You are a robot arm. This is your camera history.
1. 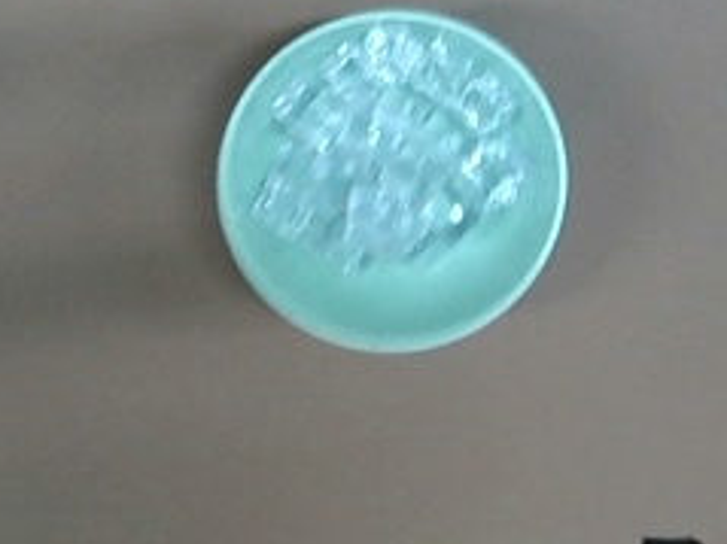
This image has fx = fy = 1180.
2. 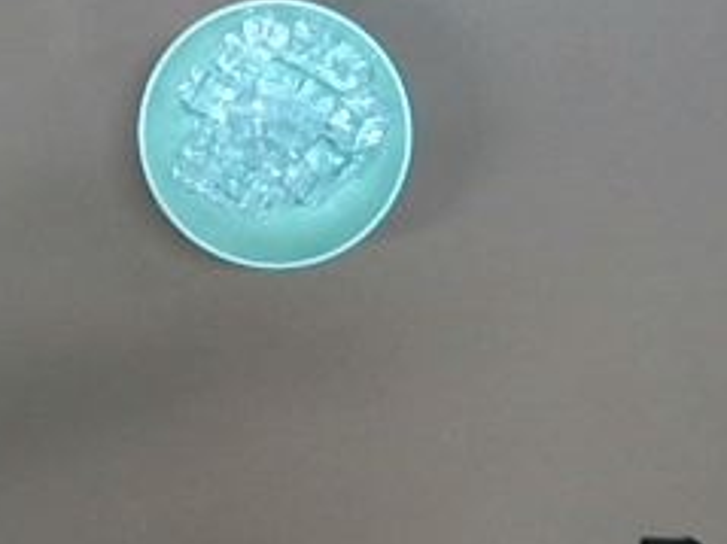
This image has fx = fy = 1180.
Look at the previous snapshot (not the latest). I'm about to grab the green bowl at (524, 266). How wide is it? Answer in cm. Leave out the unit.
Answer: 13
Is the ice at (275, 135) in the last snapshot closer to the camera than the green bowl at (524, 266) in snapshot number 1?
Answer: no
